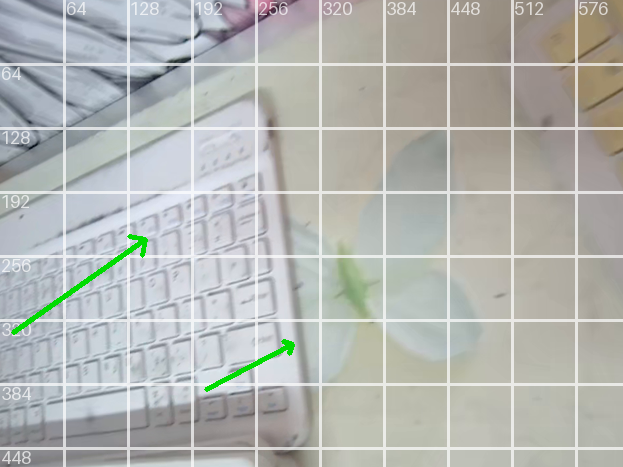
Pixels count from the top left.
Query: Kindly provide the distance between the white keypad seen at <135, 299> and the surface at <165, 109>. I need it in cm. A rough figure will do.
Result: Approximately 10 cm.
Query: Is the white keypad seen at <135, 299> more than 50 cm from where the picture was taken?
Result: No.
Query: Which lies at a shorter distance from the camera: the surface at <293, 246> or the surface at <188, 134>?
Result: That's the surface at <293, 246>.
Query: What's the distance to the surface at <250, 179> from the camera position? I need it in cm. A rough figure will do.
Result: About 22 cm.
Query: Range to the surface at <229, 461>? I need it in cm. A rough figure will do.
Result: Estimated at 18 cm.
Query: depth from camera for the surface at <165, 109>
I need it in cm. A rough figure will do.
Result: Somewhere near 27 cm.
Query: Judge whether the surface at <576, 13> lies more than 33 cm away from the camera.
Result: No.
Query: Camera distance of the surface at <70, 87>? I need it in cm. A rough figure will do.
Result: Close to 29 cm.
